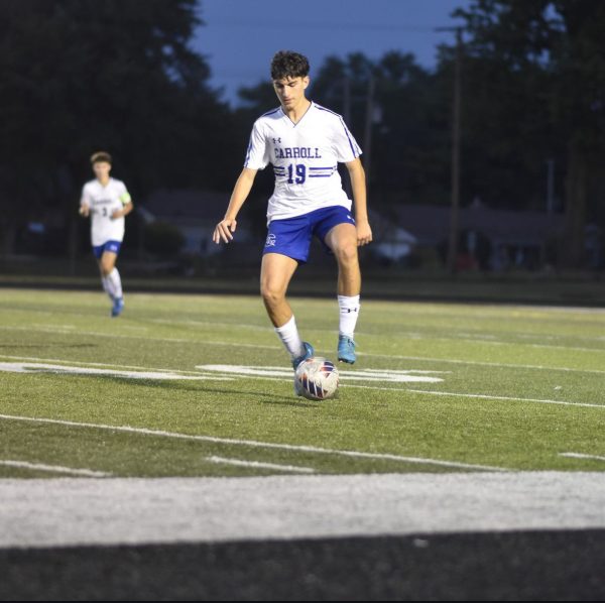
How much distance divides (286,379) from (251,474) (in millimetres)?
5597

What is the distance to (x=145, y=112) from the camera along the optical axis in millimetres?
67875

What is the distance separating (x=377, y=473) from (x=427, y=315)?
68.6 feet

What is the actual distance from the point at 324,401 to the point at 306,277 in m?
47.4

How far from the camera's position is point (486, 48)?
213 feet

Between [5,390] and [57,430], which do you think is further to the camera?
[5,390]

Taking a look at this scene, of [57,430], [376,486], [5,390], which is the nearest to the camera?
[376,486]

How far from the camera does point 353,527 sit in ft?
19.6

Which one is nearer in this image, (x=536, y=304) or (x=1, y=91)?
(x=536, y=304)

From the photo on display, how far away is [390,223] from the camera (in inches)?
3007

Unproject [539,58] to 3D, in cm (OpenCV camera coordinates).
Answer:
(941, -961, 6412)

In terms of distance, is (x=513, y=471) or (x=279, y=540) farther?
(x=513, y=471)

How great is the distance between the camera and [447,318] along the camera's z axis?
27.2 meters

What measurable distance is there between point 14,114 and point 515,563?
62092 millimetres

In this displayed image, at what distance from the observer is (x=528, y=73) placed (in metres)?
63.4

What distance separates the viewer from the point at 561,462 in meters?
8.07

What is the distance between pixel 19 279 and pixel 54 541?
4405 centimetres

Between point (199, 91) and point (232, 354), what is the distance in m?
59.6

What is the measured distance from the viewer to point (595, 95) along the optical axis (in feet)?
196

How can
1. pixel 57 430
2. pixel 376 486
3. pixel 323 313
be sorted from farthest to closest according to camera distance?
pixel 323 313
pixel 57 430
pixel 376 486

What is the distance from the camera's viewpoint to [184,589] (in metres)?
5.00

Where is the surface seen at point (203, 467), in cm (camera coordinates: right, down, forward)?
(-47, 78, 761)

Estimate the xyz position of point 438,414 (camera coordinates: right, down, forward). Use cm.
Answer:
(87, 72, 1032)
